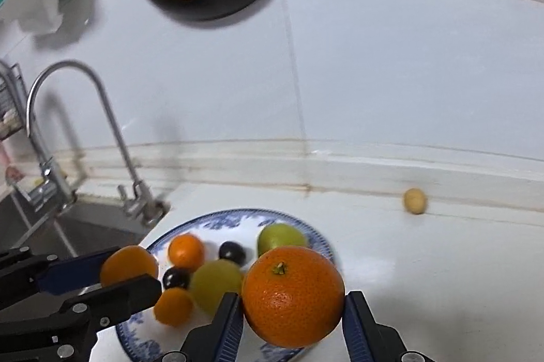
Sweeping your eyes left to right across the picture, which one do you see second, the tap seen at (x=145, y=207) or the larger orange seen at (x=294, y=288)?
the larger orange
If a vertical line swept across the image from left to right, which would it hit last: the tap or the larger orange seen at (x=294, y=288)?
the larger orange
In a coordinate system for this image where y increases upward, would the tap get a lower y value than the larger orange seen at (x=294, y=288)?
no
Which side of the small orange seen at (x=131, y=261), left or right from the camera's view, can a gripper come in from sideways with no risk of bumping the yellow-green fruit seen at (x=216, y=277)?
left
